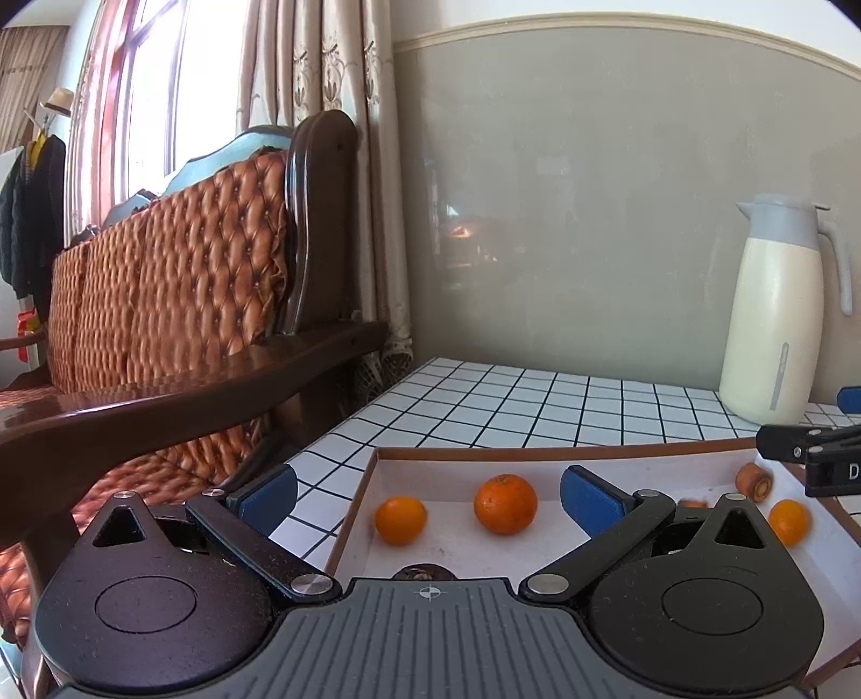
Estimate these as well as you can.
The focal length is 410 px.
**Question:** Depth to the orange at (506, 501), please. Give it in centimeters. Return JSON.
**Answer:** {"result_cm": 24.9}

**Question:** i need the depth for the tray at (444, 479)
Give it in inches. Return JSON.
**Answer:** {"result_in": 11.2}

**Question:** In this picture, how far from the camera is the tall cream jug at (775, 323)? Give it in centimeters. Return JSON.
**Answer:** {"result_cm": 32.9}

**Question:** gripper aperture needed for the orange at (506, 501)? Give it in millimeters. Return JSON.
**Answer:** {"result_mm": 42}

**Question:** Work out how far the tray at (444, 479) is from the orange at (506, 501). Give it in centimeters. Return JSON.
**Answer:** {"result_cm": 5.3}

